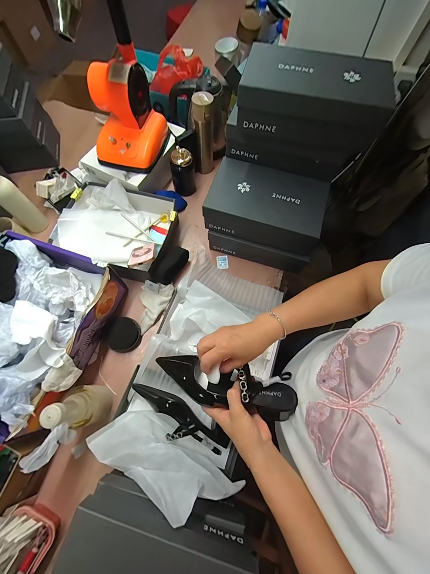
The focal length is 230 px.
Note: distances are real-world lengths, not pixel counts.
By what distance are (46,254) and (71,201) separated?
19.2 cm

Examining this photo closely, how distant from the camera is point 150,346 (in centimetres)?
55.5

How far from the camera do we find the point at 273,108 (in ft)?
1.54

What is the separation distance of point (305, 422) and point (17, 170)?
1.14 metres

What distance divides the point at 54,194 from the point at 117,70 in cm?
39.6

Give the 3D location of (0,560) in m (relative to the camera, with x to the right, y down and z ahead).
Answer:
(-0.381, 0.485, 0.411)

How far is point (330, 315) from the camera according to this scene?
40.3cm

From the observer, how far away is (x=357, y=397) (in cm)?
25.7

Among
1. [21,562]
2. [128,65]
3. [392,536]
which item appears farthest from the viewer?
[128,65]

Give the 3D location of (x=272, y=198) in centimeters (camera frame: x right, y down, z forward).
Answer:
(14.6, -22.6, 59.2)

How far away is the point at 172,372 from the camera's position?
0.44 m

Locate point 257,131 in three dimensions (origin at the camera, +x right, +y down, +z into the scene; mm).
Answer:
(98, -356, 530)

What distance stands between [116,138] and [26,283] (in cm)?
47.1

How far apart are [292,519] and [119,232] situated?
75.6 cm

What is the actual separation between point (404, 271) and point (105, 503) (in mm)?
586

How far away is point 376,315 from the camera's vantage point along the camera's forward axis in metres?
0.30

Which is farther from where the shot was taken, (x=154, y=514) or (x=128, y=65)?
(x=128, y=65)

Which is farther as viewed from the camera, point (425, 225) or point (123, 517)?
point (425, 225)

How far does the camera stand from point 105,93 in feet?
2.02

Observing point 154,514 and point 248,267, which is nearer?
point 154,514

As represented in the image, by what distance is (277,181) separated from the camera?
599mm

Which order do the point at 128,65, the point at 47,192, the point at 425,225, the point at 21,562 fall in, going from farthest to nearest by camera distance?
the point at 425,225 → the point at 47,192 → the point at 128,65 → the point at 21,562

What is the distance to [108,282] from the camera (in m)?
0.58
